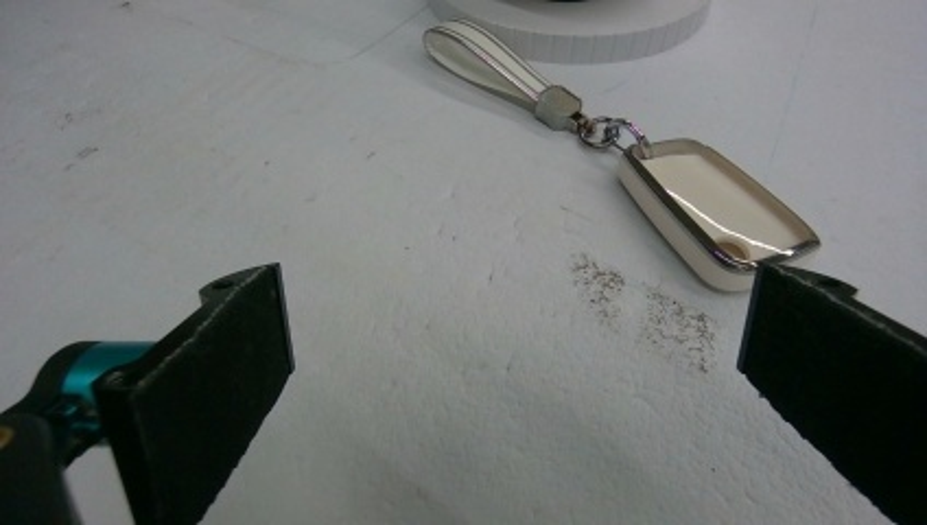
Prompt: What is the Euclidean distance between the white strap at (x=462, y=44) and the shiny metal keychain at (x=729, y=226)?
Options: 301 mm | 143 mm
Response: 143 mm

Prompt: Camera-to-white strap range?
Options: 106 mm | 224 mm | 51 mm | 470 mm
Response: 224 mm

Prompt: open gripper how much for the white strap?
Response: 22 mm

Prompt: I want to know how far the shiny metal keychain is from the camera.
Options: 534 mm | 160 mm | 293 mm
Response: 160 mm

